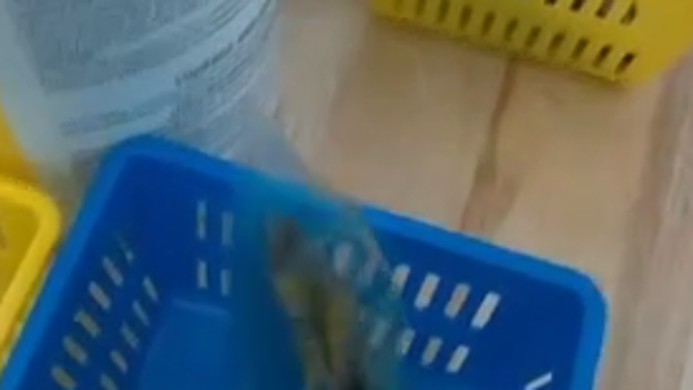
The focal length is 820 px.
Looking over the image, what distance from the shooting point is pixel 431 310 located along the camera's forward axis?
19.8 centimetres

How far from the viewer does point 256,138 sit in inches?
8.96

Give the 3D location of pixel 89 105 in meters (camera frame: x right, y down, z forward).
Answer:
(-0.053, -0.019, 0.168)

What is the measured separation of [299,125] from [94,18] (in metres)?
0.116

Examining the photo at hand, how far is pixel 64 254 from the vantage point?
0.170 m

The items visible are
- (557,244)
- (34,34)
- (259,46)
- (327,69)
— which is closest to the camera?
(34,34)

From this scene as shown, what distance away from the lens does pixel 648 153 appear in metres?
0.267

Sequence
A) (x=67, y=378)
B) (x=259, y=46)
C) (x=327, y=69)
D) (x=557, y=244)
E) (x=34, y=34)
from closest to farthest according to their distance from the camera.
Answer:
(x=34, y=34) < (x=67, y=378) < (x=259, y=46) < (x=557, y=244) < (x=327, y=69)

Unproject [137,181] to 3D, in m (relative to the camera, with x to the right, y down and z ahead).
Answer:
(-0.048, -0.003, 0.187)

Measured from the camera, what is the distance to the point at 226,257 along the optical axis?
8.11 inches

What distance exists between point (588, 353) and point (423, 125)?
110 millimetres

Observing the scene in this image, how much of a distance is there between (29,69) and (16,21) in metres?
0.014

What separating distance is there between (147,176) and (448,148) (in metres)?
0.108

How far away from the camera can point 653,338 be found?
23.8 centimetres

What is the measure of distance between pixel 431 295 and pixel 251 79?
0.067 m

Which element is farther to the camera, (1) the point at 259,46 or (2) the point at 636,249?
(2) the point at 636,249

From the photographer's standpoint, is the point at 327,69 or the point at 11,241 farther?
the point at 327,69

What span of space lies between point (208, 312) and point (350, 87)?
0.088 metres

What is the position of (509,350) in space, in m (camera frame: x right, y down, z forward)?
(0.038, 0.037, 0.197)

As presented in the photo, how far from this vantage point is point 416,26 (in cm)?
27.7

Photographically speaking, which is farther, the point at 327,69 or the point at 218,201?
the point at 327,69

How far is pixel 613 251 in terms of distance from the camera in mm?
250

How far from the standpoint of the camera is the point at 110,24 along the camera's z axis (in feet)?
0.496
